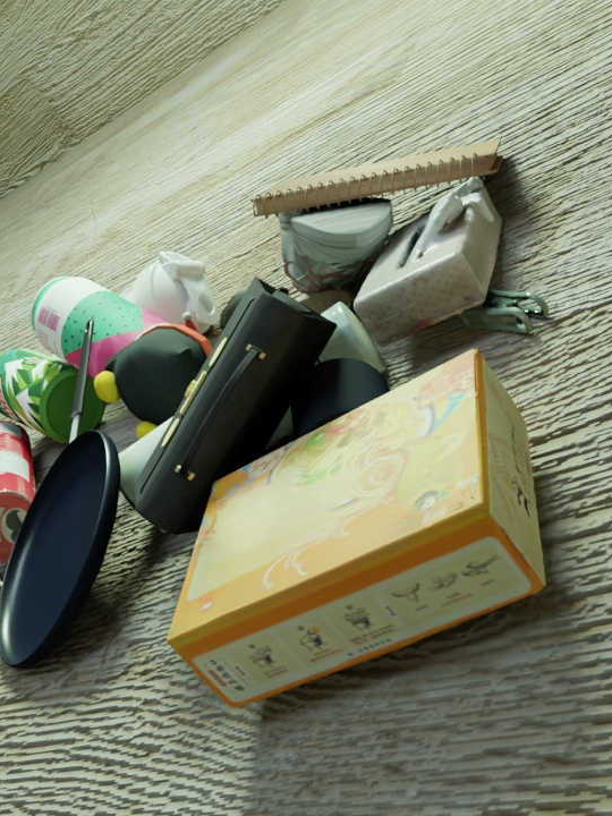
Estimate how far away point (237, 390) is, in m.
0.797
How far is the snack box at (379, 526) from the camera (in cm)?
58.7
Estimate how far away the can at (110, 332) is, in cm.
107.8
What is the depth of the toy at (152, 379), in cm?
97.8
